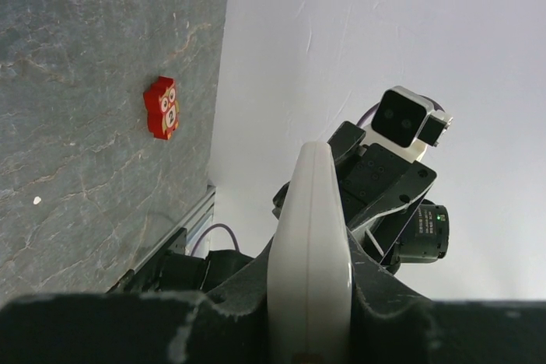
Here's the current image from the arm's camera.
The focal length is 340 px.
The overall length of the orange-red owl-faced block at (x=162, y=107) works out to 8 centimeters.
